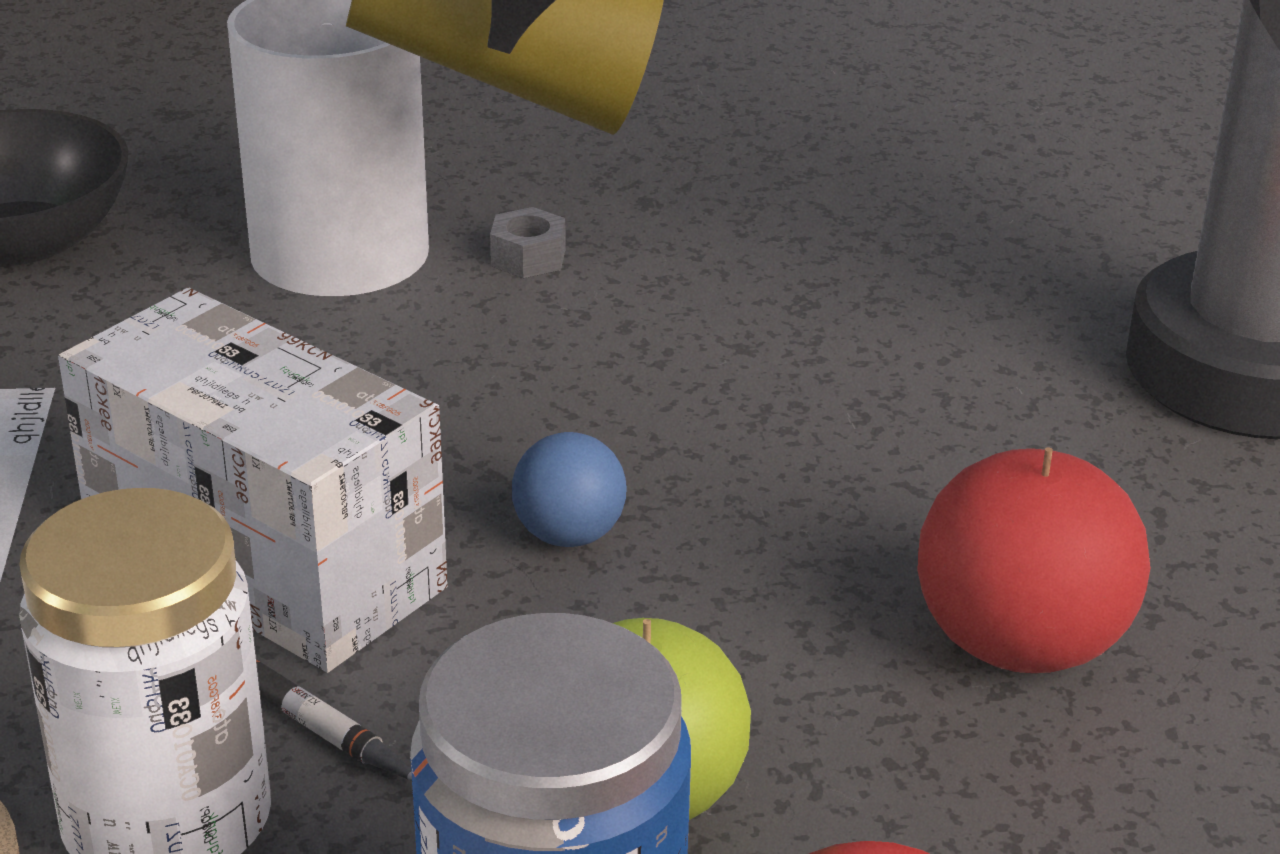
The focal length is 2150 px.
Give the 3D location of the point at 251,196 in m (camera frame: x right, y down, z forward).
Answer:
(-0.172, -0.102, 0.949)

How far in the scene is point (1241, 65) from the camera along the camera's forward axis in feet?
2.716

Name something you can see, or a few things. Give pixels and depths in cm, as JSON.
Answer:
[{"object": "ball", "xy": [568, 489], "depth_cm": 77.9}, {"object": "box", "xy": [271, 464], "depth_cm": 70.9}]

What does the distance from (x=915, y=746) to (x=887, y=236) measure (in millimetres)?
352

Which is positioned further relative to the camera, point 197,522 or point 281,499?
point 281,499

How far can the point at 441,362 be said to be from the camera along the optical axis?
913mm

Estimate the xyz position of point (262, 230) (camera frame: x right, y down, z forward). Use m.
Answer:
(-0.167, -0.087, 0.953)

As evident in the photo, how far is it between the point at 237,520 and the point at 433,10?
206mm

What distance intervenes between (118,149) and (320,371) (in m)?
0.290

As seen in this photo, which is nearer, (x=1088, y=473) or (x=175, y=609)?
(x=175, y=609)

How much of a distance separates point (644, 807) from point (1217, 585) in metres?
0.316

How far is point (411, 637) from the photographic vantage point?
0.762 m

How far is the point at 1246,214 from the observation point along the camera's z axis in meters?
0.846

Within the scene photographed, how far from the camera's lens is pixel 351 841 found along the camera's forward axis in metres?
0.678

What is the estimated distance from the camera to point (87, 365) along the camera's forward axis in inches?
29.78

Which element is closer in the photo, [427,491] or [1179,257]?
[427,491]

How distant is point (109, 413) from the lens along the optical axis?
759 mm

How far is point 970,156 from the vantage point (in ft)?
3.542
